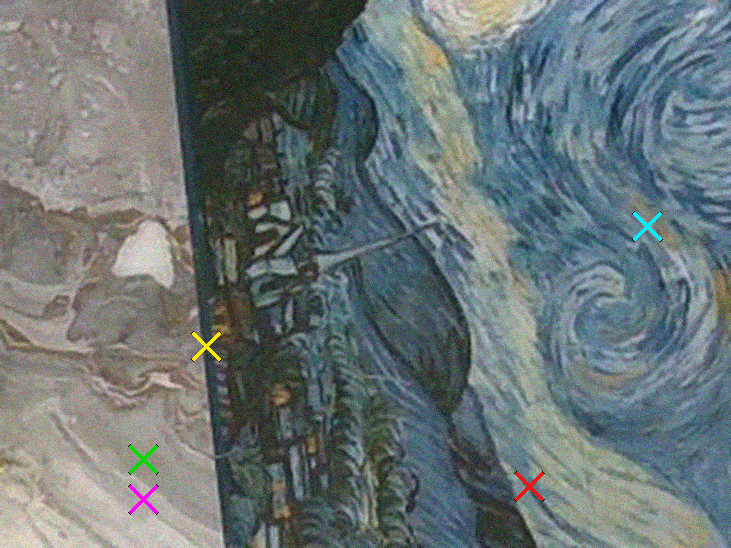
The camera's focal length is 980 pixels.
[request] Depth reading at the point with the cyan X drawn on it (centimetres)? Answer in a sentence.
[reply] The camera sees the point with the cyan X drawn on it at a depth of 14.6 cm.
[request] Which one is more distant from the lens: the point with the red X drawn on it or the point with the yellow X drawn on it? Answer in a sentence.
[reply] Between the point with the red X drawn on it and the point with the yellow X drawn on it, the one lying at greater depth is the point with the yellow X drawn on it.
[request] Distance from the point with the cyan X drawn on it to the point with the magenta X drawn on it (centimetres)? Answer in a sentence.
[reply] Taking depth into account, the point with the magenta X drawn on it and the point with the cyan X drawn on it are 16.2 cm apart.
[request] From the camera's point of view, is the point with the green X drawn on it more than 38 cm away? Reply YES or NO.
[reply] NO
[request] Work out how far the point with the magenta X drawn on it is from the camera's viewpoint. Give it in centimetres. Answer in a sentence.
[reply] The distance between the lens and the point with the magenta X drawn on it is 25.5 cm.
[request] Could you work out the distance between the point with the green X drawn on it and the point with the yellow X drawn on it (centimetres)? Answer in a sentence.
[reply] Measured in 3D, the distance from the point with the green X drawn on it to the point with the yellow X drawn on it is 10.0 cm.
